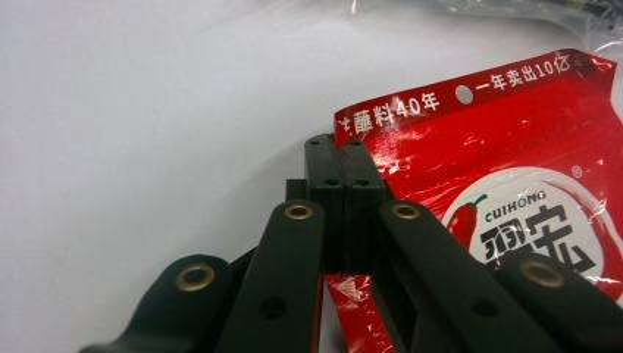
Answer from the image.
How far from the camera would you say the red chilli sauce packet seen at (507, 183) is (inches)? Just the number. 4.6
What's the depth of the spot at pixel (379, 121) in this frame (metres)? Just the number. 0.112
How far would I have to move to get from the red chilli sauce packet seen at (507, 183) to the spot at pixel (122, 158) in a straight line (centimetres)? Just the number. 14.9
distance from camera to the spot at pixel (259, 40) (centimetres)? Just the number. 15.6
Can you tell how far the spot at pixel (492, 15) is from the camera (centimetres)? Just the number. 16.3
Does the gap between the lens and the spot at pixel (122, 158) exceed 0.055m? yes
